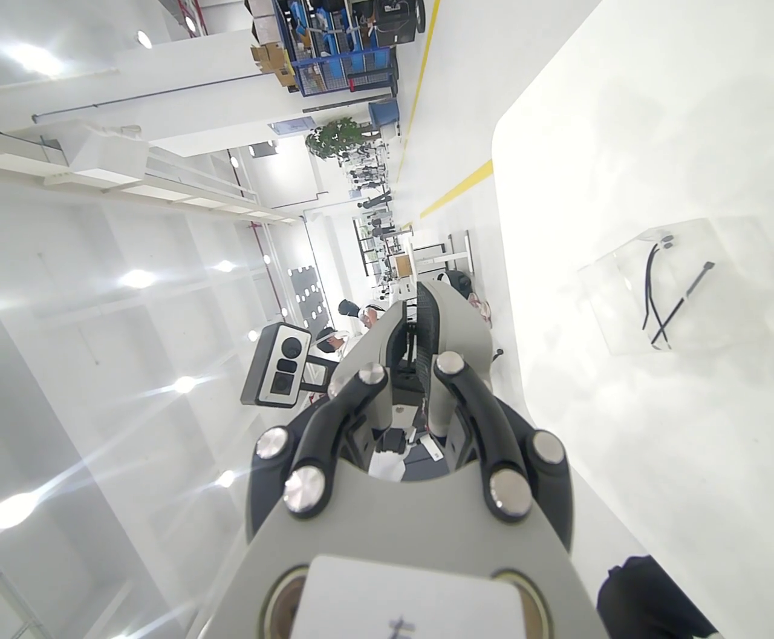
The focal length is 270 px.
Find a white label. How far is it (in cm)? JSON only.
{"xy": [351, 598], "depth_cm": 4.5}
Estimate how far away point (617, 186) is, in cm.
26.1
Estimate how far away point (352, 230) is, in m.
7.076
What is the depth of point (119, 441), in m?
3.223
